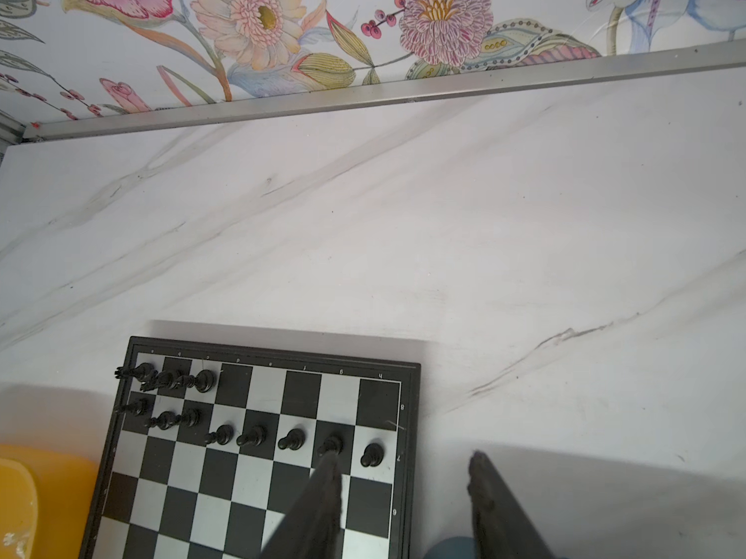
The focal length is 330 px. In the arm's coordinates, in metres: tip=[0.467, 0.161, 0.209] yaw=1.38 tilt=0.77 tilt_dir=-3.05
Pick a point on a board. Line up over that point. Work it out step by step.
Board: at (190, 501)
Where the gripper would land: (458, 410)
Error right in the image ≈ -0.237 m
Error up in the image ≈ -0.074 m
Image right, in the arm's axes = (cos(yaw), sin(yaw)) = (cos(1.38), sin(1.38)) = (0.190, 0.982)
Image up, in the arm's axes = (-sin(yaw), cos(yaw)) = (-0.982, 0.190)
Move = error right * image right + error up * image up = -0.237 * (0.190, 0.982) + (-0.074) * (-0.982, 0.190) = (0.028, -0.247) m
New position = tip + move = (0.467, 0.161) + (0.028, -0.247) = (0.495, -0.086) m
Length of the move = sqrt(0.028^2 + (-0.247)^2) = 0.249 m
Lined up before the move (within 0.02 m)? 0.249 >= 0.02, so no
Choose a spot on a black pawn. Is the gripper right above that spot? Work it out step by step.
Black pawn: at (293, 439)
Where the gripper would land: (458, 410)
Error right in the image ≈ -0.133 m
Error up in the image ≈ -0.021 m
Image right, in the arm's axes = (cos(yaw), sin(yaw)) = (cos(1.38), sin(1.38)) = (0.190, 0.982)
Image up, in the arm's axes = (-sin(yaw), cos(yaw)) = (-0.982, 0.190)
Move = error right * image right + error up * image up = -0.133 * (0.190, 0.982) + (-0.021) * (-0.982, 0.190) = (-0.005, -0.135) m
New position = tip + move = (0.467, 0.161) + (-0.005, -0.135) = (0.462, 0.026) m
Length of the move = sqrt((-0.005)^2 + (-0.135)^2) = 0.135 m
Lined up (within 0.02 m)? 0.135 >= 0.02, so no
